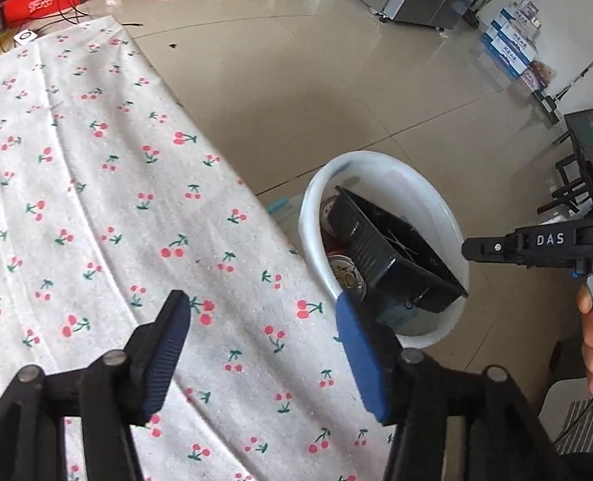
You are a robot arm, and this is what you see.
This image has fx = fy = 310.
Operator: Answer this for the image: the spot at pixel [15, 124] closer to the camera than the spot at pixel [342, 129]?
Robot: Yes
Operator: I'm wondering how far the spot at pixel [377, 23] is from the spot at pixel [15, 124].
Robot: 56.7 in
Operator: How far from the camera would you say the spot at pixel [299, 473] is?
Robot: 5.6 in
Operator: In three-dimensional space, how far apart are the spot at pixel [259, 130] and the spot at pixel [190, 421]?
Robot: 23.0 in
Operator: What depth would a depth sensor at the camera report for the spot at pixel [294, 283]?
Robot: 7.6 in
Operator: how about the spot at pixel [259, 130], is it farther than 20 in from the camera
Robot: Yes
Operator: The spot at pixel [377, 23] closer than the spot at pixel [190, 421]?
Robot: No
